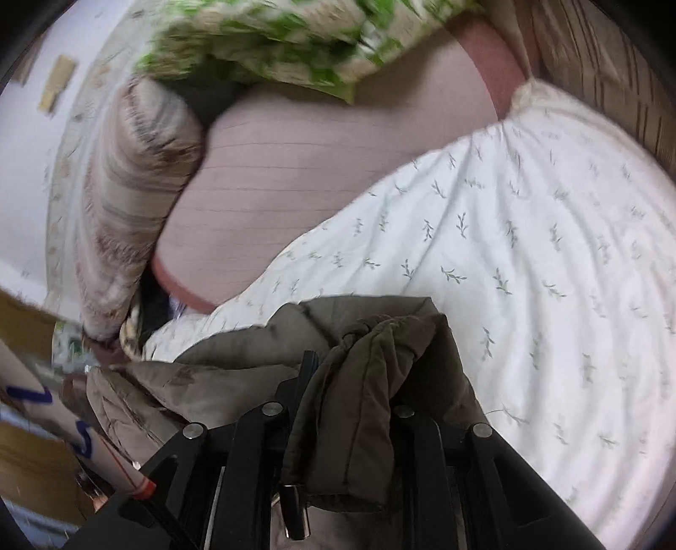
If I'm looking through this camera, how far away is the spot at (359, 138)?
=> From the viewpoint of this photo, the spot at (359, 138) is 29.1 centimetres away.
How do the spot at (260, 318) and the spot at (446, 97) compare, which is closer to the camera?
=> For the spot at (260, 318) versus the spot at (446, 97), closer to the camera is the spot at (446, 97).
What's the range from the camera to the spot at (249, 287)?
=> The spot at (249, 287) is at a depth of 46.3 centimetres.
